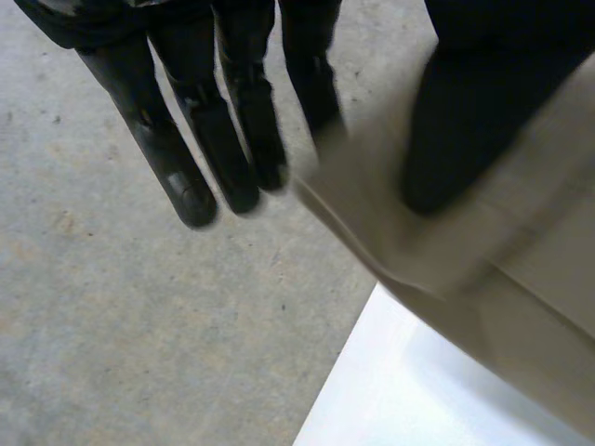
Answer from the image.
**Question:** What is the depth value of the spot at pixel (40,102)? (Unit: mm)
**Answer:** 482 millimetres

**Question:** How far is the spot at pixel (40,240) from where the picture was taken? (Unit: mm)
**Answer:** 474 millimetres

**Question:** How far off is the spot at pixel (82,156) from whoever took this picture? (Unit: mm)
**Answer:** 484 millimetres

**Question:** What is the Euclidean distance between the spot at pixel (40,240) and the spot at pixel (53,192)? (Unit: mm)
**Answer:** 64 millimetres

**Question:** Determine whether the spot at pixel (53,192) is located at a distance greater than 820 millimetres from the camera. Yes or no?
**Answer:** no

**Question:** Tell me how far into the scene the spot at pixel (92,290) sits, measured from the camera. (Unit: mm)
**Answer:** 477 millimetres

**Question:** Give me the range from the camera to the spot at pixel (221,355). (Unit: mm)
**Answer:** 490 millimetres

